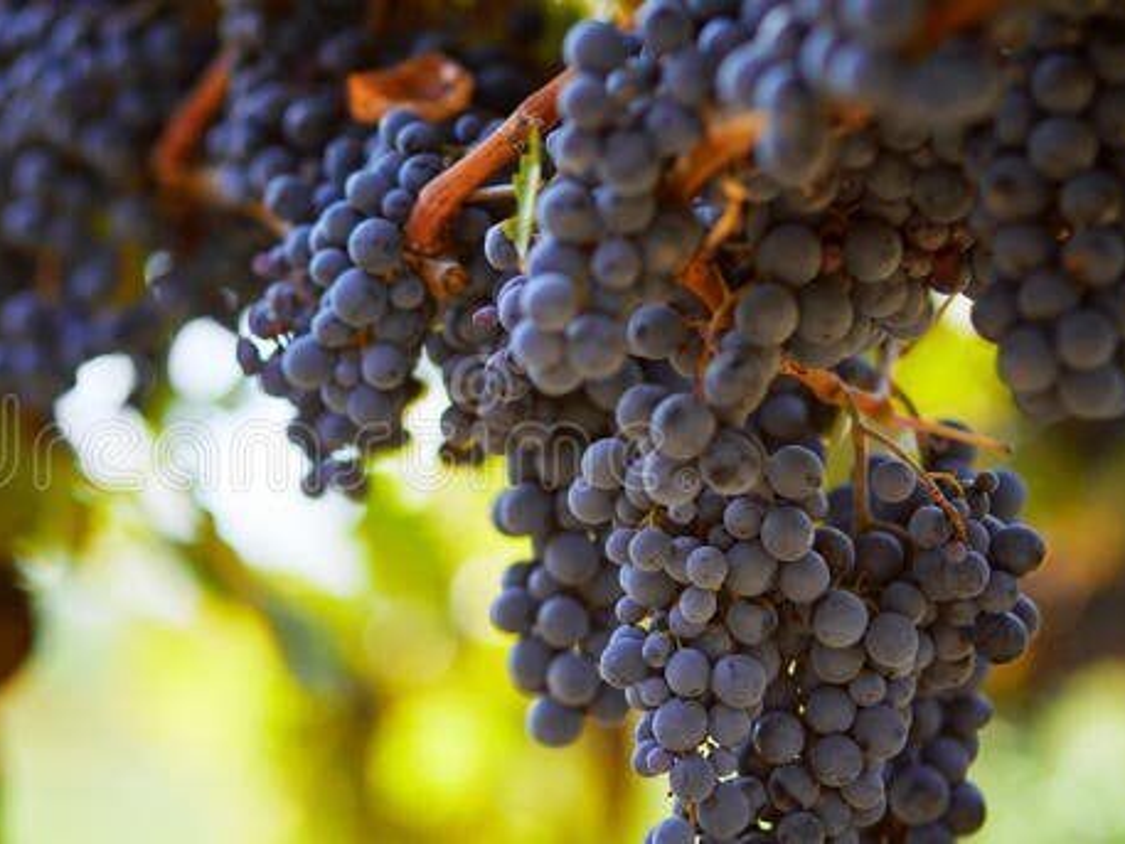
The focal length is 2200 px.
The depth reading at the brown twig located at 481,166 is 434 millimetres.
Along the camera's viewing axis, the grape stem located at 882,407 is 450 millimetres out.
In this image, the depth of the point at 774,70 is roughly 361 millimetres.
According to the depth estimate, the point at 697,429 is 399 millimetres from the camera.
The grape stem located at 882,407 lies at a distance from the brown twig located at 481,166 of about 97 millimetres.
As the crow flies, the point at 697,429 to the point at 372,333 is 85 millimetres.
